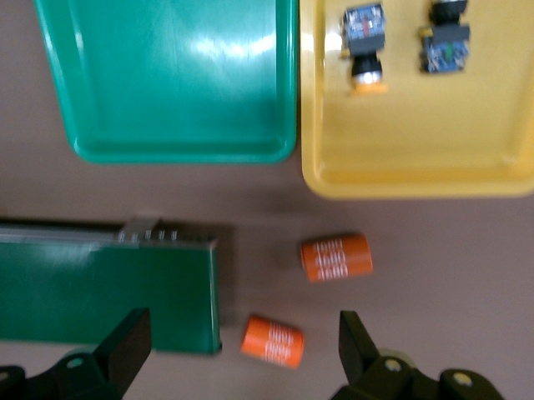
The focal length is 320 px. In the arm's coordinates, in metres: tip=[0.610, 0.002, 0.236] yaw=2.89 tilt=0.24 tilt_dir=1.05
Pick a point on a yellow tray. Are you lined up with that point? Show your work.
Yellow tray: pixel (453, 133)
Where the gripper would land: (270, 184)
Error right in the image ≈ 0.201 m
Error up in the image ≈ 0.062 m
Image right, in the arm's axes = (cos(yaw), sin(yaw)) = (cos(2.89), sin(2.89)) = (-0.969, 0.249)
Image up, in the arm's axes = (-sin(yaw), cos(yaw)) = (-0.249, -0.969)
Move = error right × image right + error up × image up = 0.201 × (-0.969, 0.249) + 0.062 × (-0.249, -0.969) = (-0.210, -0.010) m
Goal = tip + move = (0.610, 0.002) + (-0.210, -0.010) = (0.400, -0.008) m
Distance to move = √((-0.210)² + (-0.010)²) = 0.210 m
Lined up (within 0.02 m)? 0.210 ≥ 0.02, so no
